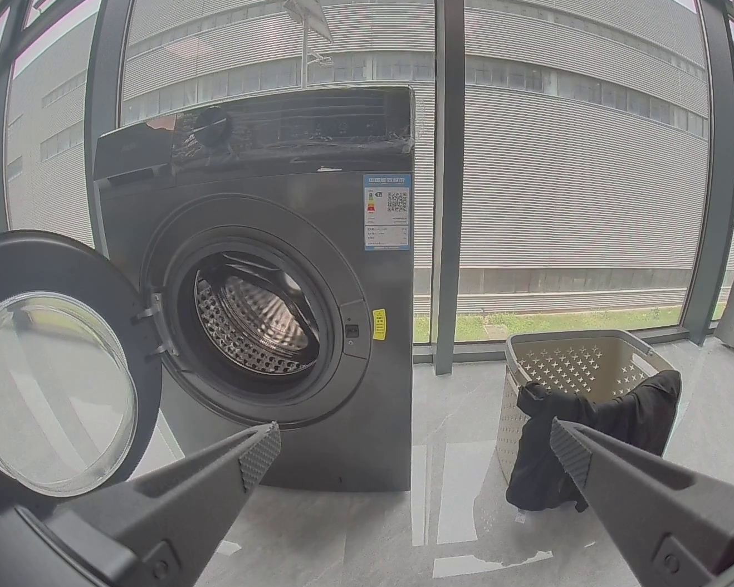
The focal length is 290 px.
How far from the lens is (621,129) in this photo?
80.2cm

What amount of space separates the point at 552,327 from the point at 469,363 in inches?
17.13

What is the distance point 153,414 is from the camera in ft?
1.570

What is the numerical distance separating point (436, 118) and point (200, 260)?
0.823 m

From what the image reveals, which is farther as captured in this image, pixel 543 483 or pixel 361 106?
pixel 543 483

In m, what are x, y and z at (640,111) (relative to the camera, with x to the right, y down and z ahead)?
(1.143, -0.786, 0.754)

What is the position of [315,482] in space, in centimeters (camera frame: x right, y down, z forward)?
(-13.3, 44.6, 62.1)

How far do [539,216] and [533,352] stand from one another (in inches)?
24.45

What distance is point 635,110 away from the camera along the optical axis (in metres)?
0.759

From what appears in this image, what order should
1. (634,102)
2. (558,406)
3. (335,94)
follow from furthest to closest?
(634,102) → (558,406) → (335,94)

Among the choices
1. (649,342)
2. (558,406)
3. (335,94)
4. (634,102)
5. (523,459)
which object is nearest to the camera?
(335,94)

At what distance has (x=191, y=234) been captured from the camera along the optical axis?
440 millimetres

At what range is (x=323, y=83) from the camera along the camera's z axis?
0.893 meters

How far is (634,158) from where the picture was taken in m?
0.836

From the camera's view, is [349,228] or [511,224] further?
[511,224]

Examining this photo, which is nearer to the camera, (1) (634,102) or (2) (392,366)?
(2) (392,366)

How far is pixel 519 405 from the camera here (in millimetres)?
457

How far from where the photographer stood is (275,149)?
37.1 cm

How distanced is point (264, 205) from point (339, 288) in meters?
0.168

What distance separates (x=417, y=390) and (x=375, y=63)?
1190 mm

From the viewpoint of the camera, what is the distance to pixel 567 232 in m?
0.993

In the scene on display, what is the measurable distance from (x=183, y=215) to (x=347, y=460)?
56.6cm

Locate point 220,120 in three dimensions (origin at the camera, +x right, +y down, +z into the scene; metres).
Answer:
(-0.223, -0.249, 0.367)
